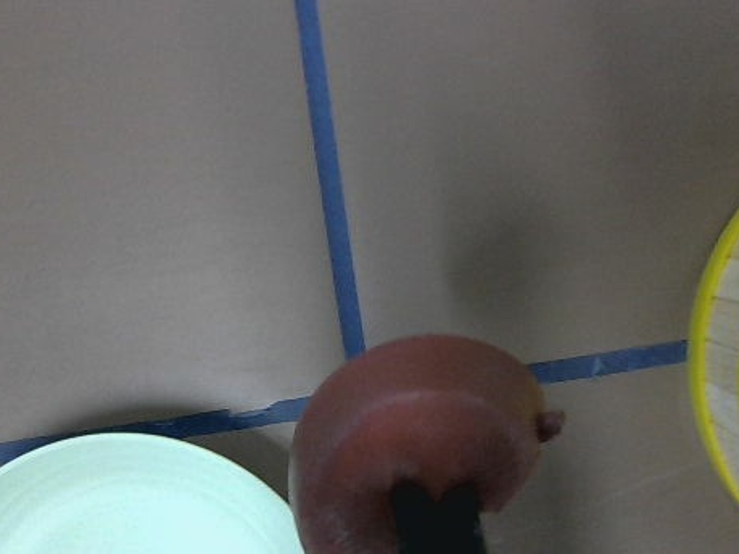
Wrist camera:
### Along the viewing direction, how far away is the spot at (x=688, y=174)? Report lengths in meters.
0.337m.

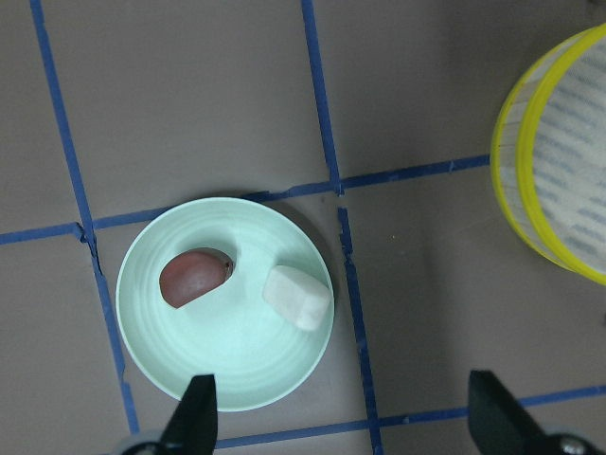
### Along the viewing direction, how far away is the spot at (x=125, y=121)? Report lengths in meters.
0.412m.

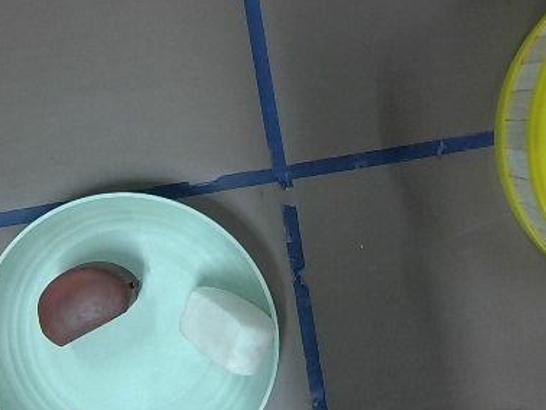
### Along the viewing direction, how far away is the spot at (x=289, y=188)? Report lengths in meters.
0.461m.

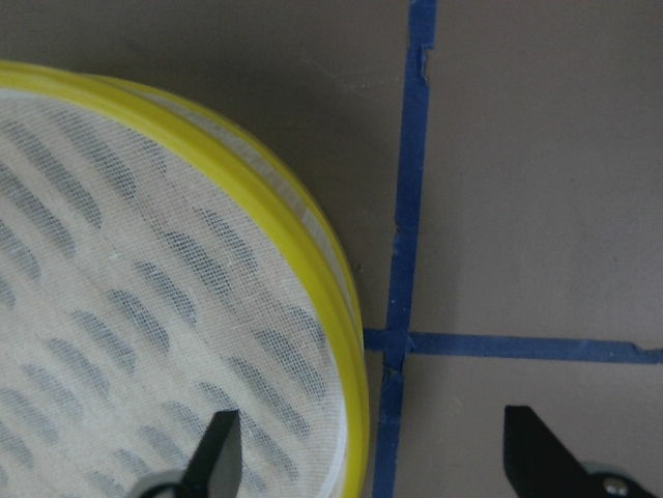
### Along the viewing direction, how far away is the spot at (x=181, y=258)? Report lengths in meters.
0.174m.

